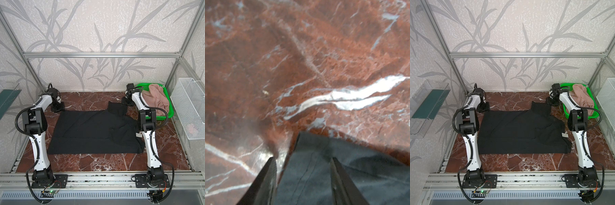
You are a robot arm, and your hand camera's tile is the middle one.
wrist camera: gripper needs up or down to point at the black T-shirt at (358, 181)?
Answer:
Down.
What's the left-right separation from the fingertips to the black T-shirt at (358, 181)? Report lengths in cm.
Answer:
Right 4.8 centimeters.
